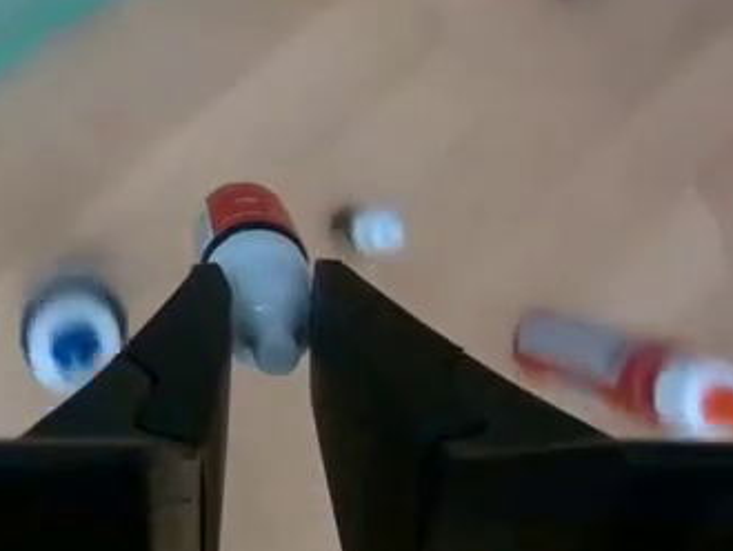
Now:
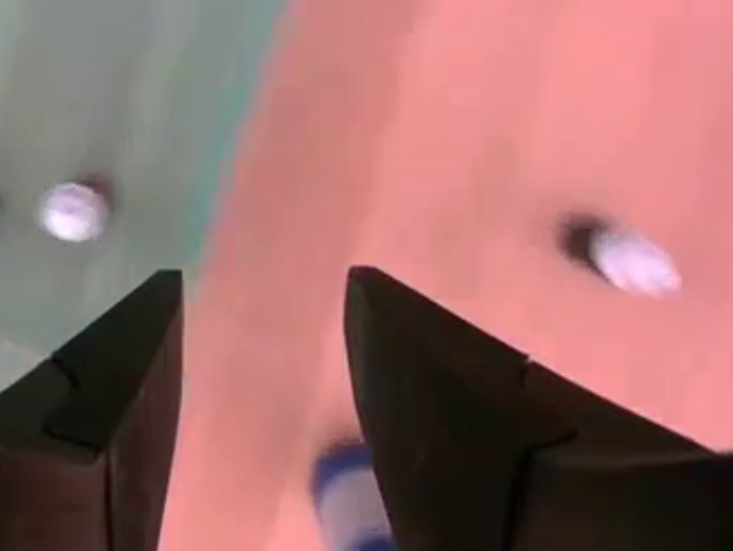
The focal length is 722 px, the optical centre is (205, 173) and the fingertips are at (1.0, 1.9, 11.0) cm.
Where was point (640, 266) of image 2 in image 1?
[380, 229]
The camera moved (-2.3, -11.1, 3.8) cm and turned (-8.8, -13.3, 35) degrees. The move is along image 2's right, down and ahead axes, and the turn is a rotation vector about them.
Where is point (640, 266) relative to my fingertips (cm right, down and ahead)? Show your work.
In image 1: (380, 229)
Lens distortion: small
Without the rotation = (380, 229) rotated by (8.8, 13.3, -35) degrees = (530, -51)
Shift in y = -51 - 266 = -317 px
Pixels from centre = -51 - 173 = -224 px
Depth = (focal length * move down - pixels from centre * move ahead) / shift = (722 * (-11.1) - (-224) * 3.8) / (-317) = (-8014.2 - (-851.2)) / (-317) = -7163 / (-317) = 22.6 cm
Right of the camera ≈ 13.8 cm
Down from the camera ≈ 2.9 cm
Offset = (right, down, depth) - fingertips = (13.8, 2.9, 22.6) - (1.0, 1.9, 11.0) = (12.8, 1.0, 11.6) cm
Between the fingers? no
